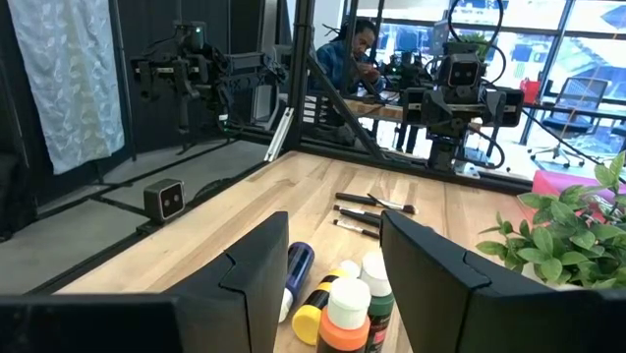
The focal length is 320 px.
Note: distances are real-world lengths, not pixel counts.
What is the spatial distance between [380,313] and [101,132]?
2.752m

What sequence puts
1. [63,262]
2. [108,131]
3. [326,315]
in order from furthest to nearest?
[108,131] → [63,262] → [326,315]

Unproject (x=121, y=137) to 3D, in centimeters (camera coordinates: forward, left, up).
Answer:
(266.6, 161.4, 33.1)

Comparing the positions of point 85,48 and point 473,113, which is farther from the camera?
point 85,48

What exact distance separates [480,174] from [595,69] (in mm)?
3998

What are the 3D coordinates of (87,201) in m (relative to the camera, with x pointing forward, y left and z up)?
(2.167, 1.545, -0.169)

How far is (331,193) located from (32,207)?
2.142 m

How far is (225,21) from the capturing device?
11.145 feet

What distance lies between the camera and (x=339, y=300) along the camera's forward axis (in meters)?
0.200

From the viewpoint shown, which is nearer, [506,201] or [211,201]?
[211,201]

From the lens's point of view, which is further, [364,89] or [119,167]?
[119,167]

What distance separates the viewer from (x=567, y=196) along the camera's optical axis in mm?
296

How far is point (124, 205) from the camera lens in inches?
84.36

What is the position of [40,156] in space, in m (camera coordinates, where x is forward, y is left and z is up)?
(1.958, 1.696, 0.122)

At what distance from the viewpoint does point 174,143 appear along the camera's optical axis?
328.9cm

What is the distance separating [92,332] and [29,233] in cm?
234.8

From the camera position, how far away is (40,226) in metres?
1.834

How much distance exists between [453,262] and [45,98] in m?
2.538

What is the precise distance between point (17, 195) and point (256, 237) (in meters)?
2.373

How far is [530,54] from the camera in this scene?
362.2 centimetres

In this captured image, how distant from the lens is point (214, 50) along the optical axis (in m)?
0.803

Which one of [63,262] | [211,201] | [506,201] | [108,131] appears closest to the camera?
[211,201]

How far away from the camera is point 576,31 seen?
11.271ft
